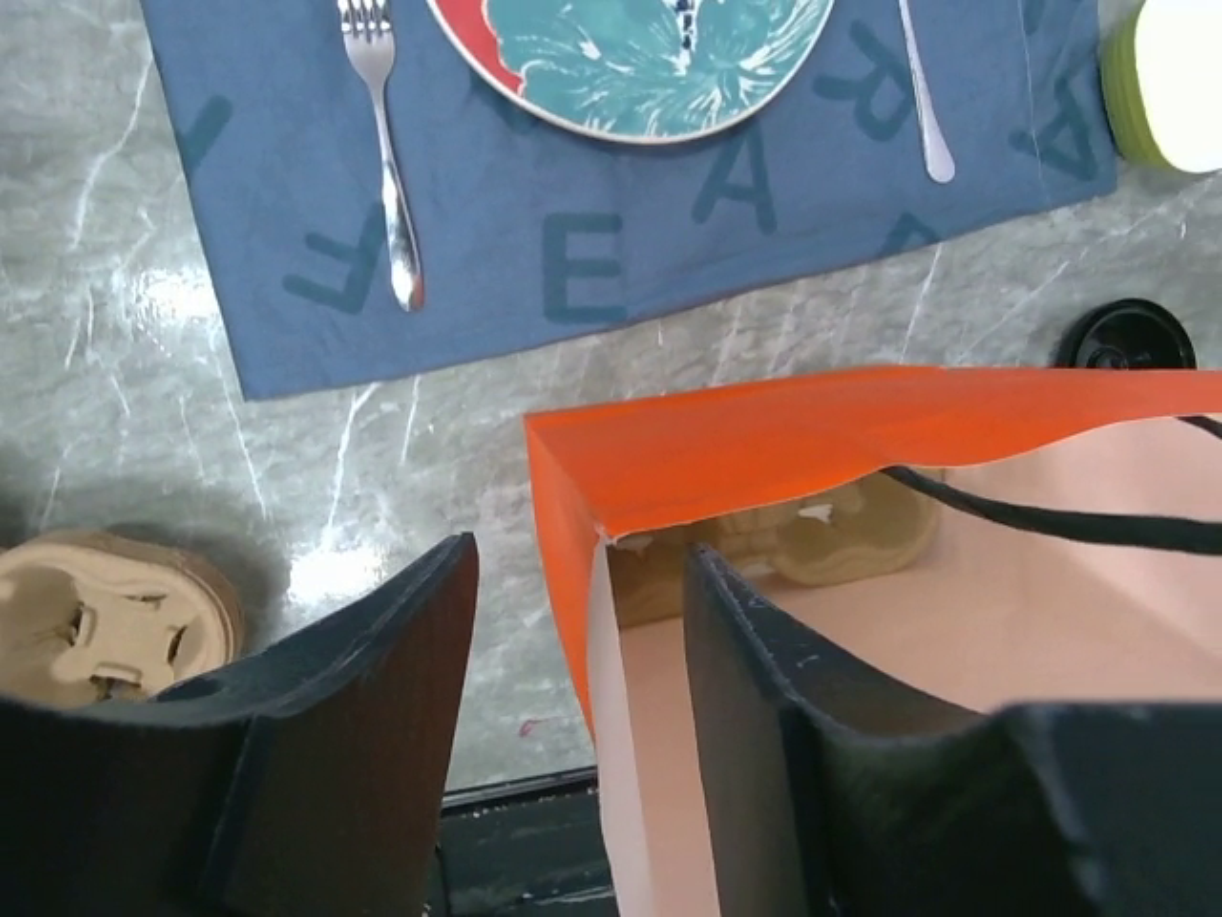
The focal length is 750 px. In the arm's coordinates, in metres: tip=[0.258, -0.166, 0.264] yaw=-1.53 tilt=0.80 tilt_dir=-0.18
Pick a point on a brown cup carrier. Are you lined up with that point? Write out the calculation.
Brown cup carrier: at (107, 616)
Going straight down, the gripper lands at: (493, 447)
Error right in the image ≈ -0.184 m
Error up in the image ≈ -0.079 m
Image right, in the arm's axes = (cos(yaw), sin(yaw)) = (cos(-1.53), sin(-1.53)) = (0.041, -0.999)
Image up, in the arm's axes = (-sin(yaw), cos(yaw)) = (0.999, 0.041)
Move = error right * image right + error up * image up = -0.184 * (0.041, -0.999) + (-0.079) * (0.999, 0.041) = (-0.086, 0.181) m
New position = tip + move = (0.258, -0.166) + (-0.086, 0.181) = (0.172, 0.015) m
Distance to move = sqrt((-0.086)^2 + 0.181^2) = 0.200 m
Lined up (within 0.02 m)? 0.200 >= 0.02, so no
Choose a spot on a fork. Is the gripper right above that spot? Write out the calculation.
Fork: at (367, 29)
Going straight down, the gripper lands at: (493, 447)
Error right in the image ≈ -0.061 m
Error up in the image ≈ 0.201 m
Image right, in the arm's axes = (cos(yaw), sin(yaw)) = (cos(-1.53), sin(-1.53)) = (0.041, -0.999)
Image up, in the arm's axes = (-sin(yaw), cos(yaw)) = (0.999, 0.041)
Move = error right * image right + error up * image up = -0.061 * (0.041, -0.999) + 0.201 * (0.999, 0.041) = (0.198, 0.069) m
New position = tip + move = (0.258, -0.166) + (0.198, 0.069) = (0.456, -0.097) m
Distance to move = sqrt(0.198^2 + 0.069^2) = 0.210 m
Lined up (within 0.02 m)? 0.210 >= 0.02, so no
